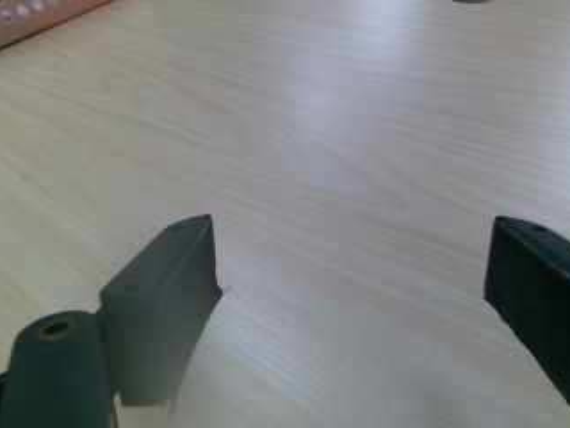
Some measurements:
Input: Which is farther away in this picture, the spot at pixel [125, 377] or the spot at pixel [549, 27]?
Output: the spot at pixel [549, 27]
Input: In this photo, does the spot at pixel [460, 107] lie less than 5 inches from the point the shot was taken from?
Output: no
Input: So how far away from us is the spot at pixel [84, 75] in this picture, in inches?
Output: about 12.8 inches
Input: Now find how far the spot at pixel [460, 107] is from the spot at pixel [84, 75]. (Unit: inches)
Output: about 11.4 inches
